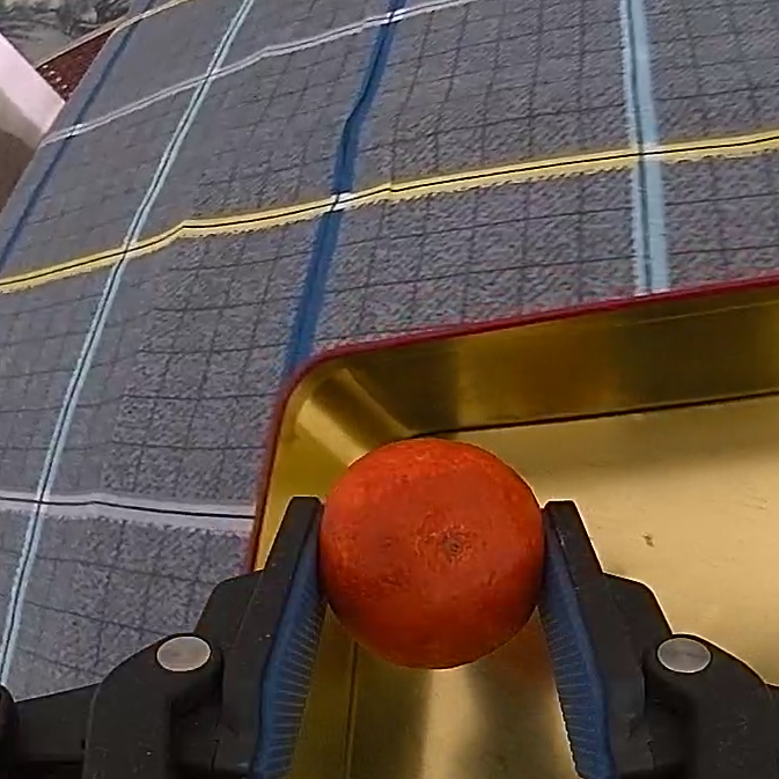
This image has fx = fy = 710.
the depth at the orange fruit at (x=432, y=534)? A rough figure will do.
About 4 inches
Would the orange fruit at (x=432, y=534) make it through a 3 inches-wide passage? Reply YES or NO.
YES
